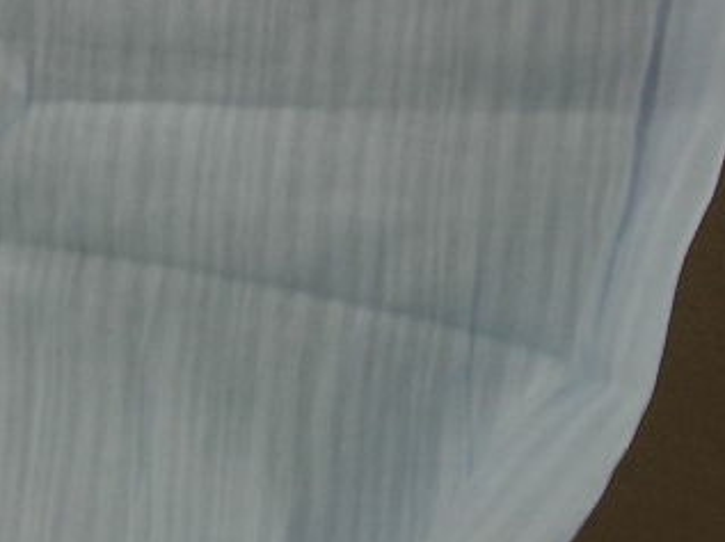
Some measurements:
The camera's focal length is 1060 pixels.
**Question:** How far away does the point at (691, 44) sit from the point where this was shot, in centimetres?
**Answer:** 17.9 centimetres

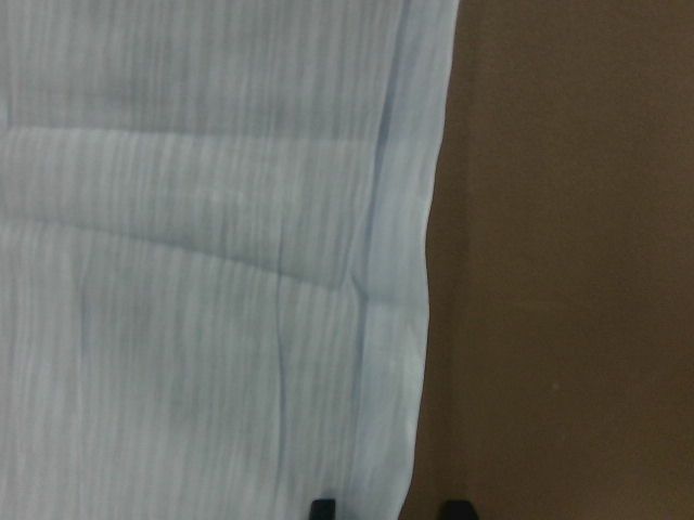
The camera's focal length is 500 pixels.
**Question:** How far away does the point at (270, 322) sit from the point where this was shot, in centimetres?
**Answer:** 14.6 centimetres

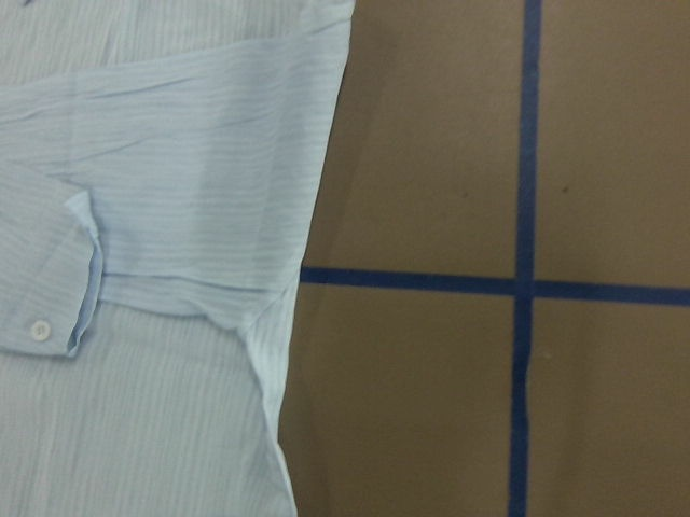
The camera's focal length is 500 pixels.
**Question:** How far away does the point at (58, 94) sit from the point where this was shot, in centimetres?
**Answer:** 32.3 centimetres

